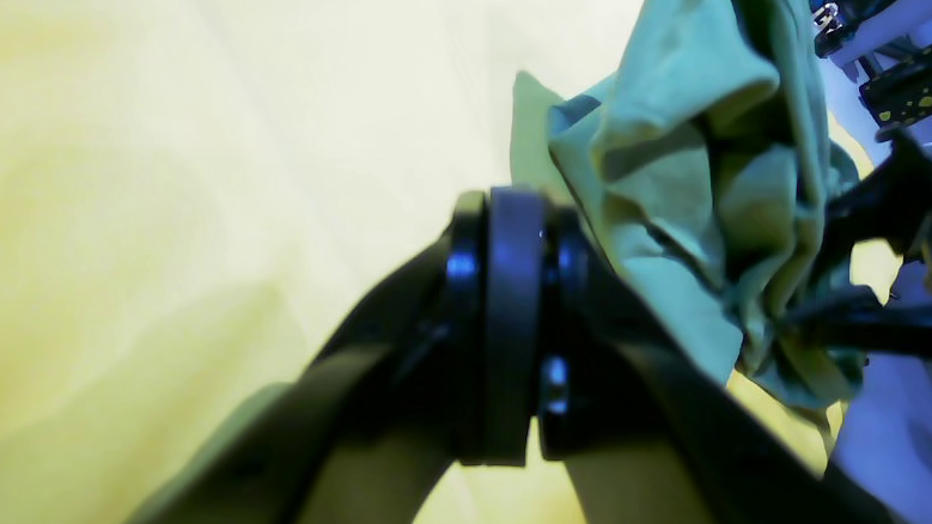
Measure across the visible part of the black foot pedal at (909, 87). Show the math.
True span ≈ 8.2 cm
Edge pixels: (897, 64), (926, 118)
Span in pixels = sqrt((926 - 897)^2 + (118 - 64)^2) = 61 px
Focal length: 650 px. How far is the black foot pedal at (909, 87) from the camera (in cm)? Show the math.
Distance from the camera = focal length * true span / span in pixels = 650 * 8.2 / 61 = 87.4 cm
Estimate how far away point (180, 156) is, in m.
0.175
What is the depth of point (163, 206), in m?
0.167
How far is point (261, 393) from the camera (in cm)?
16.4
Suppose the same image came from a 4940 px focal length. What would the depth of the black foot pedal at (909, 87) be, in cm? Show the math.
Distance from the camera = focal length * true span / span in pixels = 4940 * 8.2 / 61 = 664.1 cm
